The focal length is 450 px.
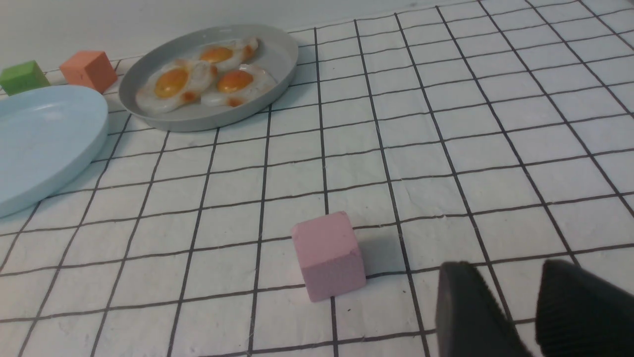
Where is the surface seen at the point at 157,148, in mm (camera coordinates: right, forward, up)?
(-153, 410, 35)

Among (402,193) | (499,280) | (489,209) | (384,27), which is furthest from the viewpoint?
(384,27)

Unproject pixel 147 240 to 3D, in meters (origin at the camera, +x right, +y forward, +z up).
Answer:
(-0.130, 0.328, -0.039)

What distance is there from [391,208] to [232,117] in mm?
181

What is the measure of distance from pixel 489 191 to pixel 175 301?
0.729 ft

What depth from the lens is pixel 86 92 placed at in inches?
18.24

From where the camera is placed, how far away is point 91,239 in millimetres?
337

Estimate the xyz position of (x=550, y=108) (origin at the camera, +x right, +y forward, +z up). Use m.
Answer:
(0.181, 0.366, 0.063)

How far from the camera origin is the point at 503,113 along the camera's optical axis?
37.1cm

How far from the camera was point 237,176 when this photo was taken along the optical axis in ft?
1.199

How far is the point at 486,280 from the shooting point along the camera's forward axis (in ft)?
0.862

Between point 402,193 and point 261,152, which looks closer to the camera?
point 402,193

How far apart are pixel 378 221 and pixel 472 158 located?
0.092 m

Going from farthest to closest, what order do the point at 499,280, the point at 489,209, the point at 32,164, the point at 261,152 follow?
the point at 32,164, the point at 261,152, the point at 489,209, the point at 499,280

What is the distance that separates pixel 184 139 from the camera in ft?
1.356

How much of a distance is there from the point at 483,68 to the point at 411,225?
20.6cm

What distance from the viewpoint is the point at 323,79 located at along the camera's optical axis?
0.454 m

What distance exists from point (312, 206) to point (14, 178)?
0.280 m

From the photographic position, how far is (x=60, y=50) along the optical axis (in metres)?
0.557

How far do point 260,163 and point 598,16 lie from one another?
0.378 meters

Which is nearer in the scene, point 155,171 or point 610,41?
point 155,171

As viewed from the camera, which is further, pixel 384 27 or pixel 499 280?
pixel 384 27

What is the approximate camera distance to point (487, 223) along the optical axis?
0.960ft
